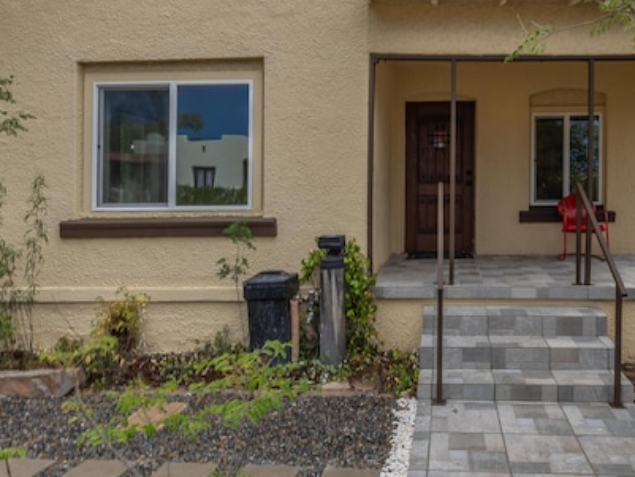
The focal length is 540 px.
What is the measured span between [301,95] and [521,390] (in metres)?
3.24

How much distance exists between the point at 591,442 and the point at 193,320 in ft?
11.8

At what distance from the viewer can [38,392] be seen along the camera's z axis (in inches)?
183

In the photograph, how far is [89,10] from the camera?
5.40m

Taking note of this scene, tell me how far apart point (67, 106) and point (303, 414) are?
3.77 meters

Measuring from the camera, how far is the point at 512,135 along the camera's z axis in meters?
7.02

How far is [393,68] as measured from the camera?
686 centimetres

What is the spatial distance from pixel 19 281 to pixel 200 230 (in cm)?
187

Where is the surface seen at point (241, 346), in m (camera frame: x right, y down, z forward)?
(-0.70, 1.01, 5.27)

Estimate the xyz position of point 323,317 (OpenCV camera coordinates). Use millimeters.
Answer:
(68, 680, 4732)

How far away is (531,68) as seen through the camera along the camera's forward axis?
6780mm

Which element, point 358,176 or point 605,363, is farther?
point 358,176

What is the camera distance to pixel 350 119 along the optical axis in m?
5.07

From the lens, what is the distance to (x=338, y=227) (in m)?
5.15

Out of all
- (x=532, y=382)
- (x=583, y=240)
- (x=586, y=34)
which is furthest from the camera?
(x=583, y=240)

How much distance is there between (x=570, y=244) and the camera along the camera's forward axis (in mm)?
6936

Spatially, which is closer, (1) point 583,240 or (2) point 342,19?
(2) point 342,19

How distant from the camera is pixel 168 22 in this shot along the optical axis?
5.28 metres

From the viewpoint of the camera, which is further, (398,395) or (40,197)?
(40,197)

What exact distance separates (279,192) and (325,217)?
19.9 inches

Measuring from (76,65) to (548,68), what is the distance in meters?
5.56

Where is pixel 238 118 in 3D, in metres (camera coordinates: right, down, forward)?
(-0.77, -1.20, 5.39)

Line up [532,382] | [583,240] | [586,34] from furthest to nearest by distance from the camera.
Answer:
[583,240], [586,34], [532,382]
